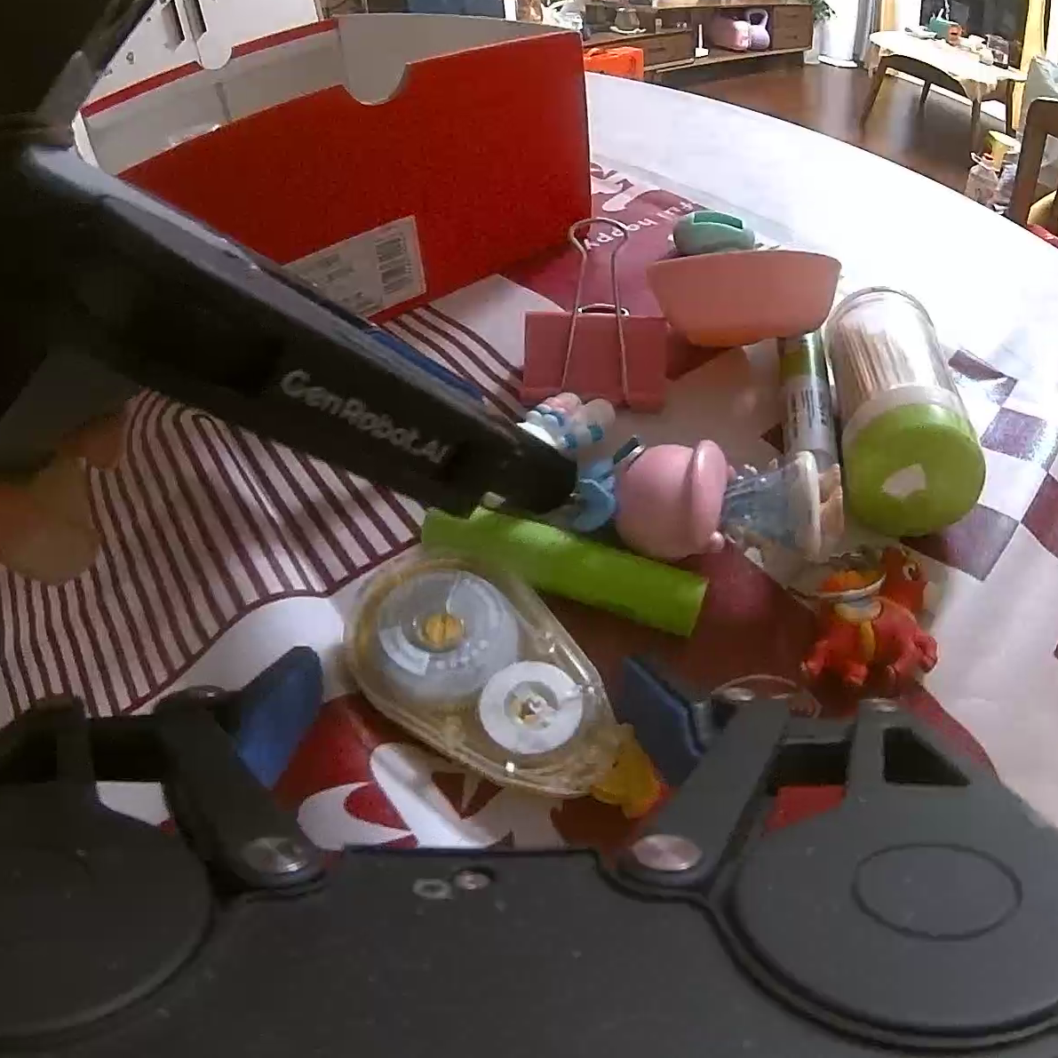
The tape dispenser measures 2 in across.
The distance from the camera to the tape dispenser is 6 in.
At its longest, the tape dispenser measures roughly 3 in.
